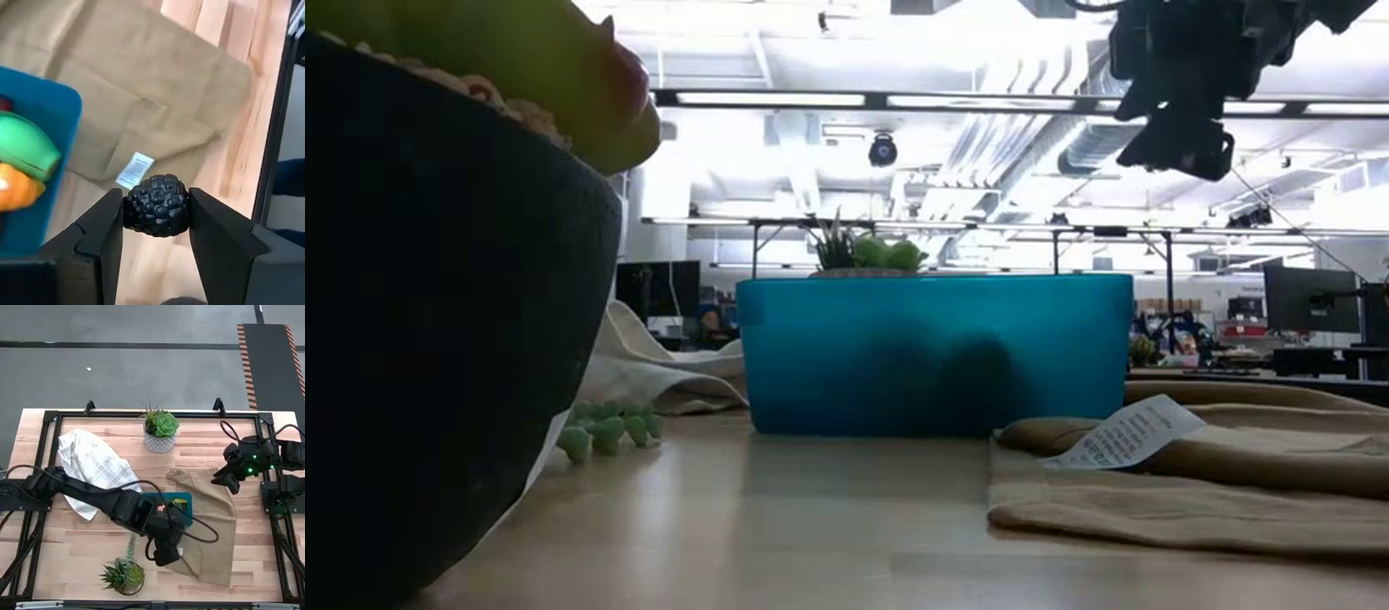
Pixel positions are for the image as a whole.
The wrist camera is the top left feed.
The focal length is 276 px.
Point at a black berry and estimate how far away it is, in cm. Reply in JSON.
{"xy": [156, 203], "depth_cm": 10.0}
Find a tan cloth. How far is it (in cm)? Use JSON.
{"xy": [141, 102], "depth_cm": 33.3}
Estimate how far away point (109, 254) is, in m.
0.071
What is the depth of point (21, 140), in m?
0.261
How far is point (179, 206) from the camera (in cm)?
10.0
